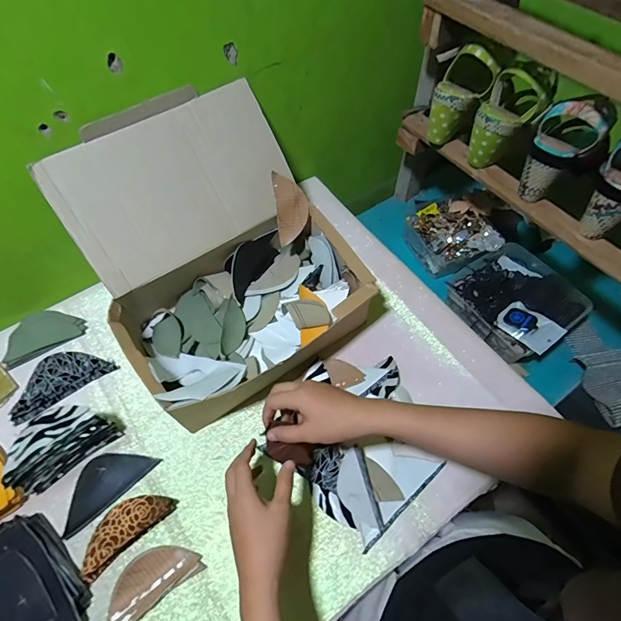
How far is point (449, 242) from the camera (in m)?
0.775
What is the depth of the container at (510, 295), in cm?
72.9
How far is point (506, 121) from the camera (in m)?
0.543
